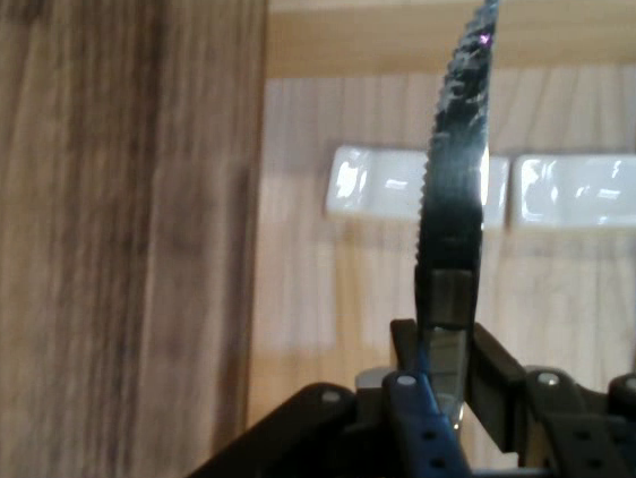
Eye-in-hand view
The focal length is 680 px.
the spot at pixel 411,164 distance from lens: 16 in.
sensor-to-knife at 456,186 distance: 6 in.
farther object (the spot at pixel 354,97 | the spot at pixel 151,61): The spot at pixel 354,97.
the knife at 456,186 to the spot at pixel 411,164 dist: 10 in.
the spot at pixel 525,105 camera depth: 16 in.
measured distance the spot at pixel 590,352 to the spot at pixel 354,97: 8 in.
